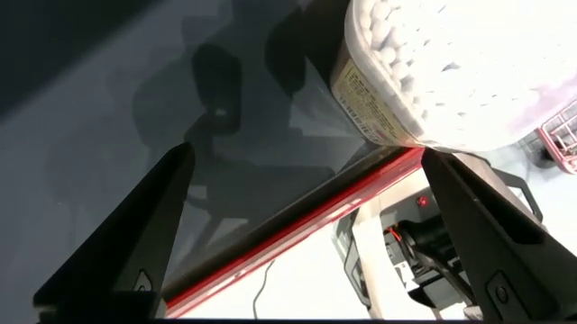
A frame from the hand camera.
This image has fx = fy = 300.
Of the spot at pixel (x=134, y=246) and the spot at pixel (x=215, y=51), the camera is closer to the spot at pixel (x=134, y=246).
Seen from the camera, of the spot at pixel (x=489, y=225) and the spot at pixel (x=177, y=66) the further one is the spot at pixel (x=177, y=66).
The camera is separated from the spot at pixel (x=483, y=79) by eighty-seven millimetres.
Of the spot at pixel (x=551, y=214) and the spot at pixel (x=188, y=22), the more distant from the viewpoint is the spot at pixel (x=551, y=214).
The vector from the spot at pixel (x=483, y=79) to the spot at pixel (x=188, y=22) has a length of one hundred forty-eight millimetres.
